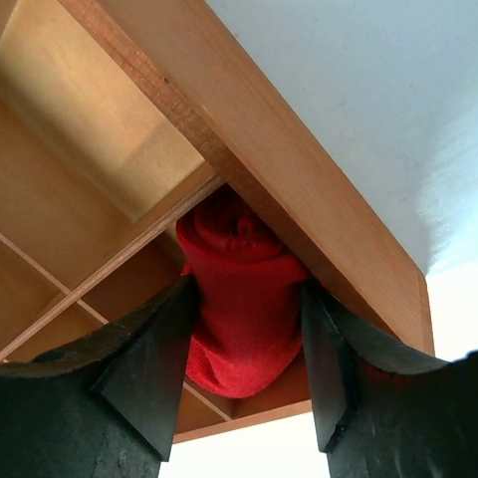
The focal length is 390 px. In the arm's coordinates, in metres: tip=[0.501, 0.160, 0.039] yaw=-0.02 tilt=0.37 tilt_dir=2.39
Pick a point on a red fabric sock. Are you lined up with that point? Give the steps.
Red fabric sock: pixel (246, 338)
Spot straight below the gripper: (246, 285)
Offset right in the picture ~ 0.009 m
Offset up in the picture ~ 0.002 m
Picture right, in the arm's axes = (cos(yaw), sin(yaw)) = (cos(-0.02), sin(-0.02)) = (1.000, -0.020)
Picture up, in the arm's axes = (-sin(yaw), cos(yaw)) = (0.020, 1.000)
Move = offset right * picture right + offset up * picture up = 0.009 * (1.000, -0.020) + 0.002 * (0.020, 1.000) = (0.009, 0.002) m
New position = tip + move = (0.501, 0.160) + (0.009, 0.002) = (0.510, 0.162) m
Distance to move = sqrt(0.009**2 + 0.002**2) = 0.009 m
Lined up (within 0.02 m)? 0.009 < 0.02, so yes
